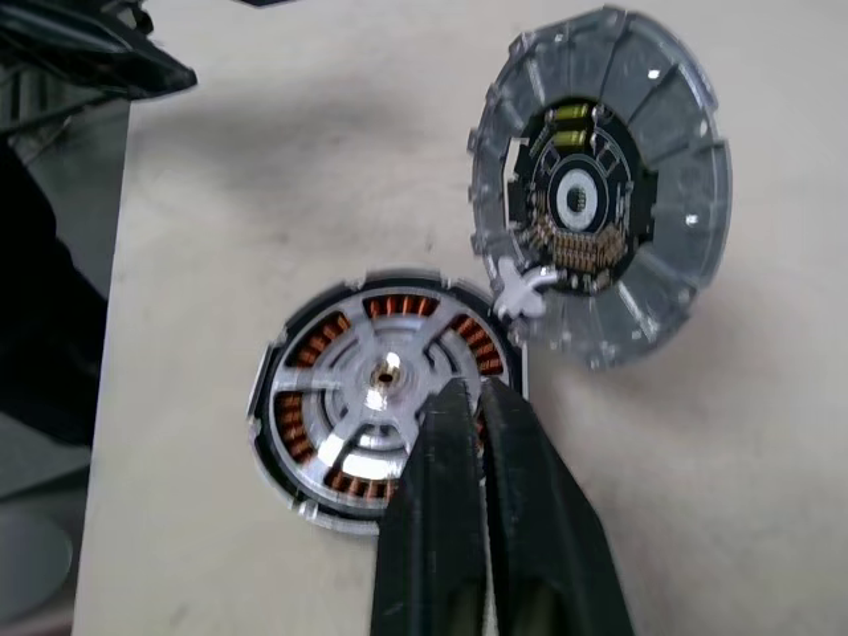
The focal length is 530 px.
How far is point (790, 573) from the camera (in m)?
0.13
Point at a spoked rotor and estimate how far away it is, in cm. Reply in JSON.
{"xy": [333, 415], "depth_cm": 16.4}
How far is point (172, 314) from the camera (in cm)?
22.7
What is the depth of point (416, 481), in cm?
7.2
